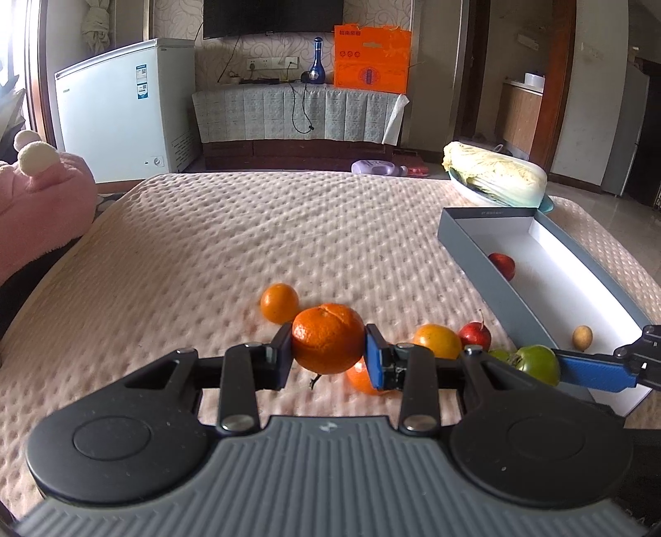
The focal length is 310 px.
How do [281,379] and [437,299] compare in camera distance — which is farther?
[437,299]

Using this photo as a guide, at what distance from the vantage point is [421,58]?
1701mm

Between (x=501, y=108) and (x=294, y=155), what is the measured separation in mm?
2718

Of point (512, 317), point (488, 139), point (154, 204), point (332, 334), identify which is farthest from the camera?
point (488, 139)

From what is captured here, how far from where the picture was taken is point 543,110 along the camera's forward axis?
2010 mm

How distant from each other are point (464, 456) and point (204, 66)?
7.763ft

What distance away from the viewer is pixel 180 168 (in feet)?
5.576

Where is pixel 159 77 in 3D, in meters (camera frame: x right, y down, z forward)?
(-0.901, -0.961, 1.241)

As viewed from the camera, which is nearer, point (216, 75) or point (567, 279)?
point (567, 279)

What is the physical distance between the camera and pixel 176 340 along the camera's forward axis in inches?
9.03

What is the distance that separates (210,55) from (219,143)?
728 mm

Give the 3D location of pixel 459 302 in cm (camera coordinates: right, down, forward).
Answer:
(12.7, 4.3, 28.4)

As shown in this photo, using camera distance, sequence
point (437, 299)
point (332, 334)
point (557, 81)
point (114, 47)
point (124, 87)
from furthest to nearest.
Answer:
point (557, 81) → point (114, 47) → point (124, 87) → point (437, 299) → point (332, 334)

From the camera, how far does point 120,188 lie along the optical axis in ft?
1.631

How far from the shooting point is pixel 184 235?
13.96 inches

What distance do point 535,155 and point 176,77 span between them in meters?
2.913

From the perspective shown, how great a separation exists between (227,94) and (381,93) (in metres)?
0.873

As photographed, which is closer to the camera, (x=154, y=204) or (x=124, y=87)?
(x=154, y=204)

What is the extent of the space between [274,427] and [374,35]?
5.767 feet

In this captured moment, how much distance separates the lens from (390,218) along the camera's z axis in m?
0.413

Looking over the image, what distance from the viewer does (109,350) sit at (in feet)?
0.681

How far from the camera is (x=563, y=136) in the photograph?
6.434ft

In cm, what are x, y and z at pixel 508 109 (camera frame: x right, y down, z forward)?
(200.7, -167.8, 275.0)
